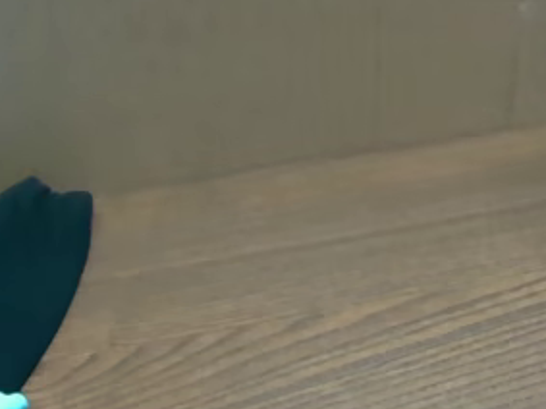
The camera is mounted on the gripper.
Is pixel (157, 271) or is pixel (199, 375) the farther one from the camera?
Pixel (157, 271) sits farther back.
distance pixel (120, 66) and pixel (498, 400)
My estimate is 41.1 centimeters.
Could you estimate how far pixel (429, 386) is from the camera?
34.1 centimeters from the camera.
Which is closer: pixel (330, 332), pixel (120, 66)?
Looks like pixel (330, 332).
Compute the depth of pixel (220, 101) in camera coordinates.
59.2 centimeters from the camera.
How far is pixel (498, 400) from where the picture was taken?
I'd say 32.7 centimeters.
